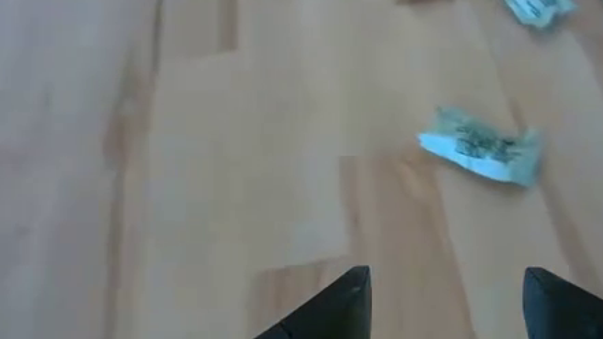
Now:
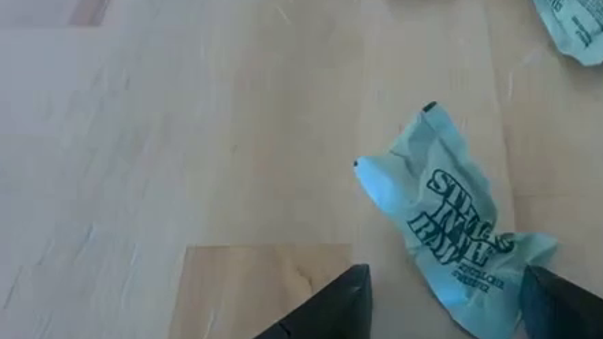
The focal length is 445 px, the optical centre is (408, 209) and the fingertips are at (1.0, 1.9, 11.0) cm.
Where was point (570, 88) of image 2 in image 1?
[533, 44]
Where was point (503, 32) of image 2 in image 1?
[487, 16]
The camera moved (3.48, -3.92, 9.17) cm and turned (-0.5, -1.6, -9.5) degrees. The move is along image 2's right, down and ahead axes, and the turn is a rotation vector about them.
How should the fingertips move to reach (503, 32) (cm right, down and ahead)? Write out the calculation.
Same point in image 1: (487, 16)
Lens distortion: small
Corrected for the turn = (487, 16) rotated by (0.5, 1.6, 9.5) degrees = (532, 27)
Shift in x = 532 - 503 = 29 px
Pixels from centre = 532 - 408 = 124 px
Depth = (focal length × move right - pixels from centre × move ahead) / shift = (445 × 3.48 - 124 × 9.17) / 29 = (1548.6 - 1137.08) / 29 = 411.52 / 29 = 14.2 cm
Right of the camera = (x - centre x) × depth / focal length = (503 - 408) × 14.2 / 445 = 3.0 cm
Down from the camera = (y - centre y) × depth / focal length = (32 - 209) × 14.2 / 445 = -5.6 cm
From the fingertips = (right, down, depth) - fingertips = (3.0, -5.6, 14.2) - (1.0, 1.9, 11.0) = (2.0, -7.5, 3.2) cm
Would closing now pinch that exact spot? no
